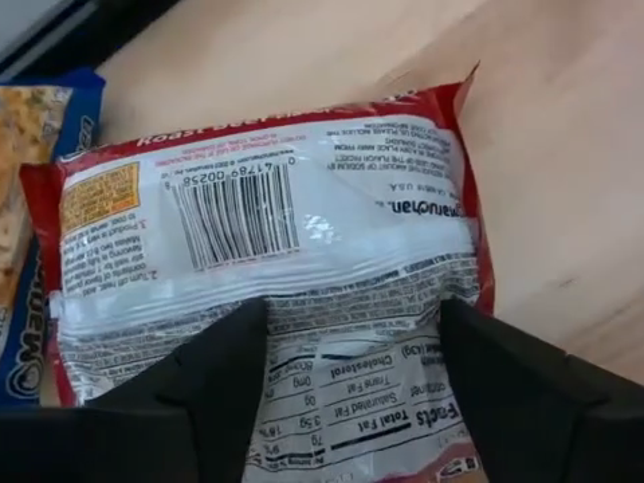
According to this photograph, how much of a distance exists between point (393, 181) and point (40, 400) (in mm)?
150

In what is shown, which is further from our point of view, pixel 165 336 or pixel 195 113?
pixel 195 113

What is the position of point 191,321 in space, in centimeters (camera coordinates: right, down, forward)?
(-3.2, 2.0, 10.6)

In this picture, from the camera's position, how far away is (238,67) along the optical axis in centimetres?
17.0

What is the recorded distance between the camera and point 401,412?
11.0 cm

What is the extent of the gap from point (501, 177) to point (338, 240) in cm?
6.5

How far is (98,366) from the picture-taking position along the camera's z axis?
109 mm

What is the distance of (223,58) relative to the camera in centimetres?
17.3

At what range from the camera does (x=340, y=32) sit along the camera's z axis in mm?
164

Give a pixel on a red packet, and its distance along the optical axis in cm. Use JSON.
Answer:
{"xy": [271, 242], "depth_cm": 10.8}

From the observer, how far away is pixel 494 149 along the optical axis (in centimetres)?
14.1

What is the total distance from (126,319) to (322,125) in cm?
7.0

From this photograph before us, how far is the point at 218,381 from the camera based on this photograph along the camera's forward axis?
6.8 centimetres

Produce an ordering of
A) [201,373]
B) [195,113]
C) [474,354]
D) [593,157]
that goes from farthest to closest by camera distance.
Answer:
[195,113]
[593,157]
[474,354]
[201,373]

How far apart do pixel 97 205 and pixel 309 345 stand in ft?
0.219

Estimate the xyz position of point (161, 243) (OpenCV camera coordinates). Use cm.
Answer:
(-4.0, 0.1, 10.9)

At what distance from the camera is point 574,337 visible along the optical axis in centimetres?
12.4
